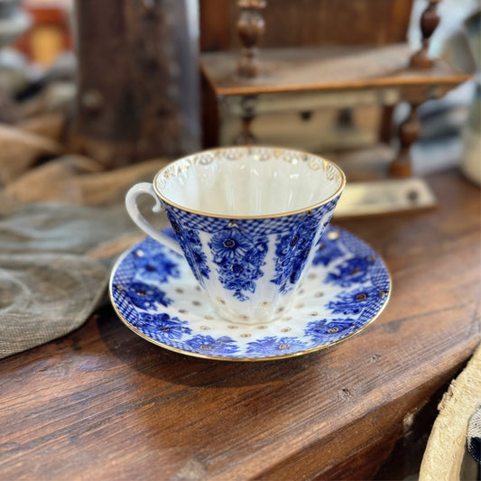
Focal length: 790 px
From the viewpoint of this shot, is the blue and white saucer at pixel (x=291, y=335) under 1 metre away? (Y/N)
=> Y.
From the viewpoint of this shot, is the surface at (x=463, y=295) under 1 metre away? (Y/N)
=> Y.
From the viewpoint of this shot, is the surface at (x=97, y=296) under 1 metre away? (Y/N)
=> Y.
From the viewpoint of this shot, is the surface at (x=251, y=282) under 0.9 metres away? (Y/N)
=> Y.
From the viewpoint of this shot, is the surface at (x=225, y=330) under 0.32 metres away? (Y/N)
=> N.
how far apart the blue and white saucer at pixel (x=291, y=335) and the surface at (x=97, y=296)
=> Around 0.112 metres.
